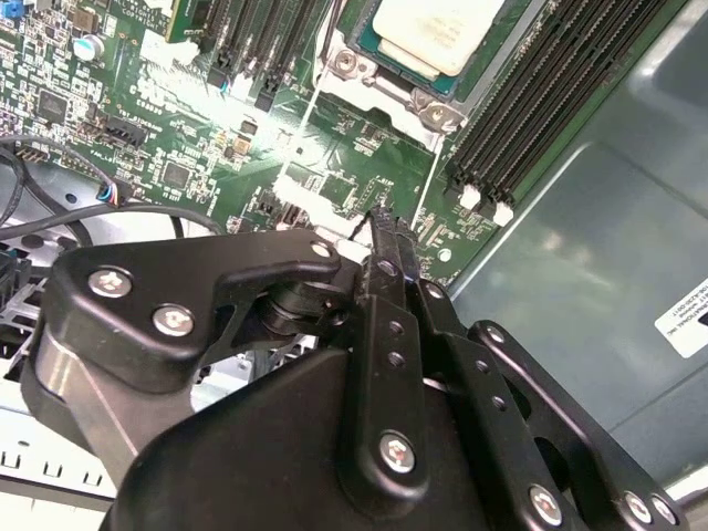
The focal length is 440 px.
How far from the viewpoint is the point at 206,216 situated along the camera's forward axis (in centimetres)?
22.0

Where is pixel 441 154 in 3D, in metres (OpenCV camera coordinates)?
(0.044, -0.053, 0.214)

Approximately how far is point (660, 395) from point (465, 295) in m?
0.122

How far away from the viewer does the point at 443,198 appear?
0.228 metres

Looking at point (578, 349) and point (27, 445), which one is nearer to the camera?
point (578, 349)

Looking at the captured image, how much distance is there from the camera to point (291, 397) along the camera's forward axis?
2.78 inches

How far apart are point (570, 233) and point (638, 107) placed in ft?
0.194

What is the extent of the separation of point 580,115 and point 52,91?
0.239m

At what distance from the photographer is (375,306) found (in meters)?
0.096

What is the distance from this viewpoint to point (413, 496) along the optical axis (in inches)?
2.29

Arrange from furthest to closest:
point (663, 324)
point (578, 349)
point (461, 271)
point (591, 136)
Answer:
point (461, 271) > point (591, 136) > point (578, 349) > point (663, 324)

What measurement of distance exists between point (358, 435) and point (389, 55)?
162 millimetres

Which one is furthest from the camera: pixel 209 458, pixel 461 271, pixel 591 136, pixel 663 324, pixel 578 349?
pixel 461 271

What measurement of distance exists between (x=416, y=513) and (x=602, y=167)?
181mm

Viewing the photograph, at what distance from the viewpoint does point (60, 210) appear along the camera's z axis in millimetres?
215

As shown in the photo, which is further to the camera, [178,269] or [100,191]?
[100,191]

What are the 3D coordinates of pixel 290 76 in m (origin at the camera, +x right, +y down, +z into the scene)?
(-0.027, -0.081, 0.191)

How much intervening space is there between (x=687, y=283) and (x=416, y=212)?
4.84 inches

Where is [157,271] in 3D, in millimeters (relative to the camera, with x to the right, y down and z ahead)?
(-34, 1, 77)

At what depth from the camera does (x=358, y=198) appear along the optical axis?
0.742 ft

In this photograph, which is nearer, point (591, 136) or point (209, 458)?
point (209, 458)

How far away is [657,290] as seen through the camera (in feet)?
0.481

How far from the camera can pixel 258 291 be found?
0.097 meters
